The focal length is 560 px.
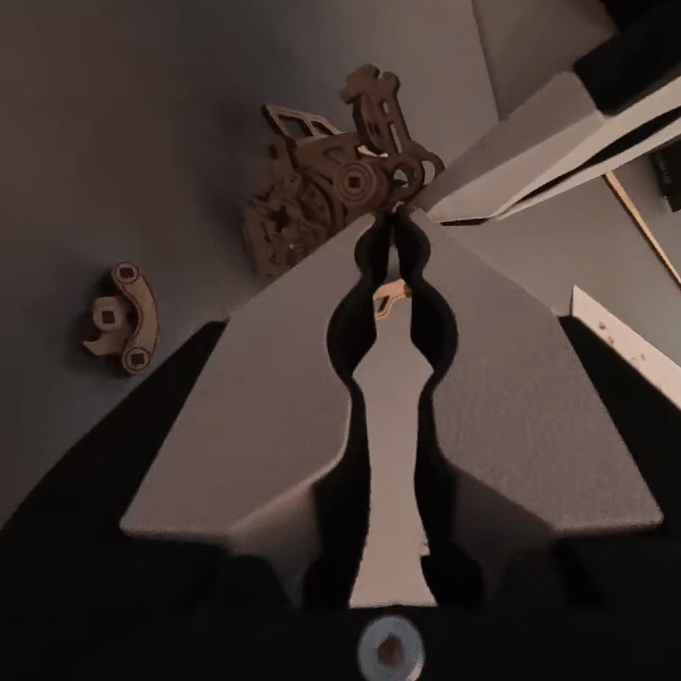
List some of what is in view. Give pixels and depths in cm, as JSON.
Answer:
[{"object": "wooden model", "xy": [339, 178], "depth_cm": 15.2}]

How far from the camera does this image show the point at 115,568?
0.222 ft

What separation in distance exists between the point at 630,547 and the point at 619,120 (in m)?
0.094

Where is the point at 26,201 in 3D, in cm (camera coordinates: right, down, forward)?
(-8.5, -4.0, 16.1)

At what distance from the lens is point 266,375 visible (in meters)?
0.088

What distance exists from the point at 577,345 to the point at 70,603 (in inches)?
2.89

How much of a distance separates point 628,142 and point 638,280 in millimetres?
219

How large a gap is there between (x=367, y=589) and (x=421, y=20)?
256 mm

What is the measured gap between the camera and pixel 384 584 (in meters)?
0.201

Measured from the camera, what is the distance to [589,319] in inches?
11.55

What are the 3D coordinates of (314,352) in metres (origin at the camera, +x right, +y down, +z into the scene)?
(-0.003, 0.001, 0.091)

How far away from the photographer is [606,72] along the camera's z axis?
108 mm

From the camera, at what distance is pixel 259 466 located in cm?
7.6

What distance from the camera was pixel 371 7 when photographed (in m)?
0.248

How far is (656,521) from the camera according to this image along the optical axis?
0.213 feet
